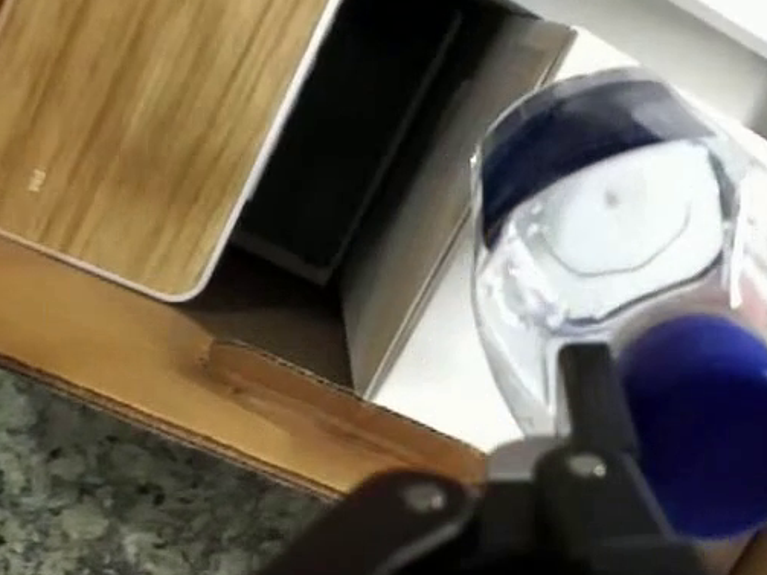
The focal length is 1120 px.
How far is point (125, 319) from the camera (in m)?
0.369
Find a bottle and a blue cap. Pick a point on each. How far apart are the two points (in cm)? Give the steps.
Bottle: at (648, 258), depth ≈ 18.2 cm
Blue cap: at (715, 400), depth ≈ 15.3 cm
Difference in the image plane ≈ 2.2 cm
Depth difference = 18.2 - 15.3 = 2.9 cm
Distance = √(difference in the image plane² + depth difference²) = √(2.2² + 2.9²) = 3.6 cm
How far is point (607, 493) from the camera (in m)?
0.122
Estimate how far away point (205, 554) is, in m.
0.485
